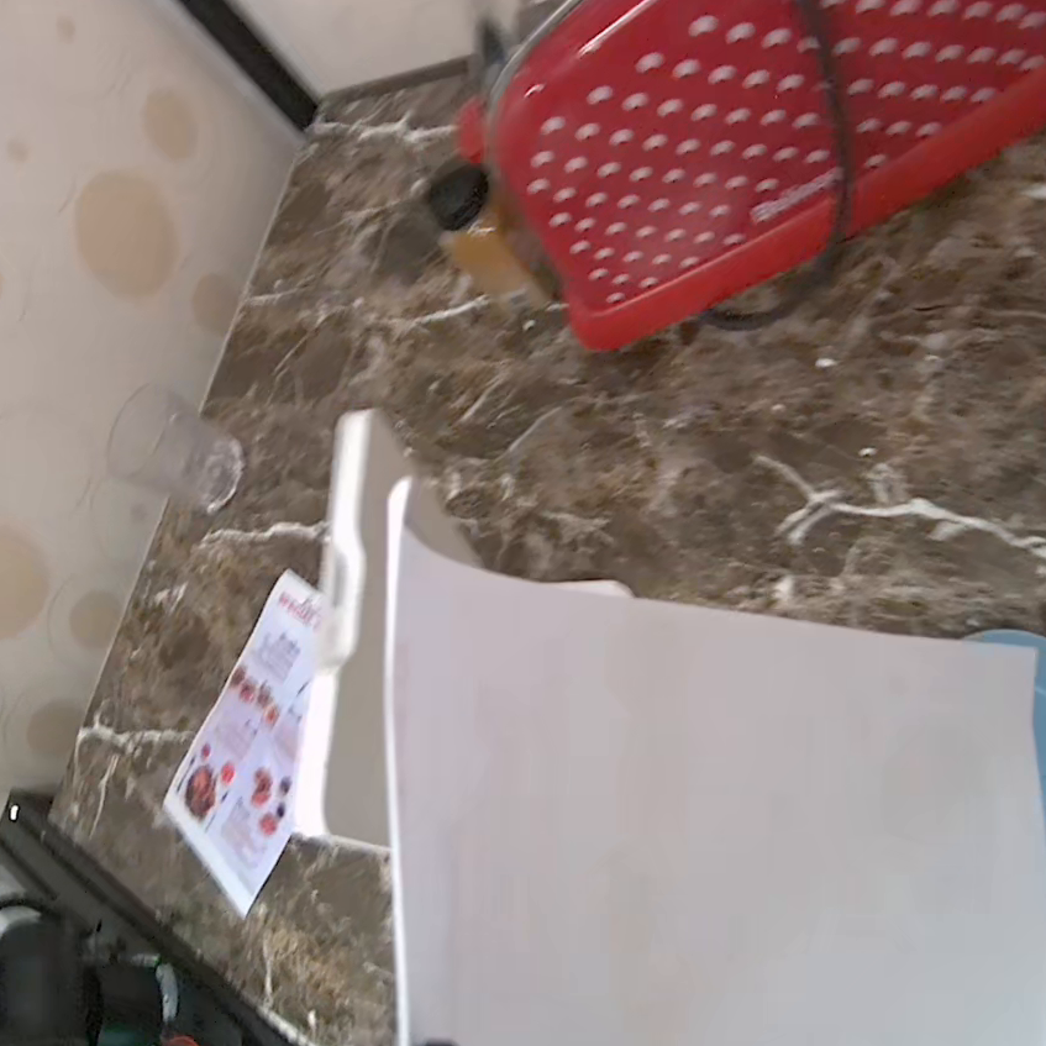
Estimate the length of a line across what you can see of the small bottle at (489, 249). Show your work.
Actual span ≈ 9.2 cm
Edges: (440, 172), (520, 298)
Apparent span = √((520 − 440)² + (298 − 172)²) = 149 px
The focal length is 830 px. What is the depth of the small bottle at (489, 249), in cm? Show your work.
Distance from the camera = focal length × actual span ÷ apparent span = 830 × 9.2 ÷ 149 = 51.2 cm
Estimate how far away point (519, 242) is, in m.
0.54
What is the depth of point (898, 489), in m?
0.41
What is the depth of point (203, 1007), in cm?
58.8
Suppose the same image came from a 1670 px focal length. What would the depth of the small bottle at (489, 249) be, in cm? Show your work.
Distance from the camera = focal length × actual span ÷ apparent span = 1670 × 9.2 ÷ 149 = 103.1 cm
